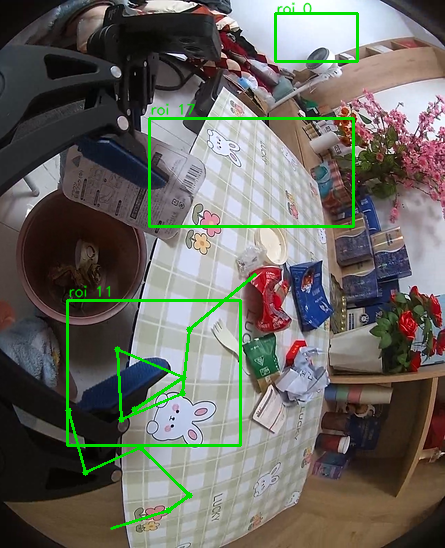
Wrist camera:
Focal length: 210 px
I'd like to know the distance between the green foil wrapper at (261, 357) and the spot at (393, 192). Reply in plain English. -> The vector from the green foil wrapper at (261, 357) to the spot at (393, 192) has a length of 1091 mm.
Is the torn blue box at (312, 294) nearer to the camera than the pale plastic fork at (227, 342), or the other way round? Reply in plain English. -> In this photo, of the pale plastic fork at (227, 342) and the torn blue box at (312, 294), the one closer to the camera is the pale plastic fork.
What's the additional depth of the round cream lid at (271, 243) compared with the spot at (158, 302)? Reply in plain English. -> The round cream lid at (271, 243) sits deeper in the scene than the spot at (158, 302), by 175 mm.
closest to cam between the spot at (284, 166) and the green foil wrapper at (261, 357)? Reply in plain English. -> Of the spot at (284, 166) and the green foil wrapper at (261, 357), the camera is closer to the green foil wrapper at (261, 357).
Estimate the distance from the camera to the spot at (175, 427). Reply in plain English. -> Looking through the camera, the spot at (175, 427) is about 205 mm away.
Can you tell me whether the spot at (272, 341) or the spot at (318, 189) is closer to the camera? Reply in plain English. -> Weighing the spot at (272, 341) against the spot at (318, 189) for camera distance, the nearer is the spot at (272, 341).
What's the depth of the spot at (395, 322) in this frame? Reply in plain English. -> The camera is separated from the spot at (395, 322) by 442 mm.
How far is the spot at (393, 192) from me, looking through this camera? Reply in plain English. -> From the look of it, the spot at (393, 192) is 774 mm from the camera.
